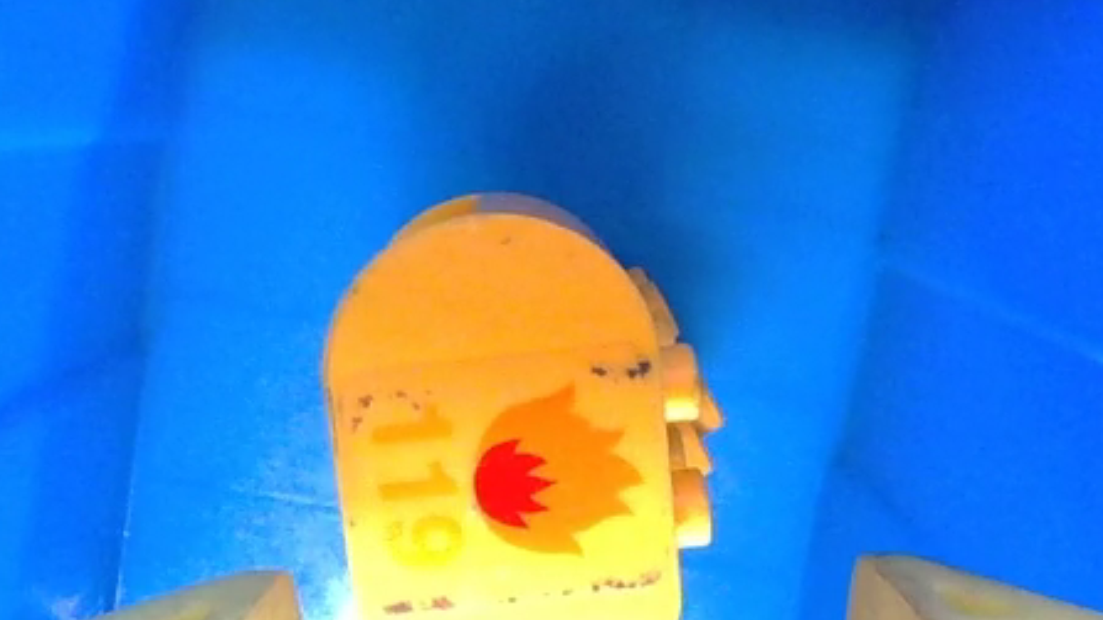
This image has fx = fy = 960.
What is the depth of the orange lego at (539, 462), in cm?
11.6
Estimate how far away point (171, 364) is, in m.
0.17
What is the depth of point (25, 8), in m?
0.12
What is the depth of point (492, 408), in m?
0.11
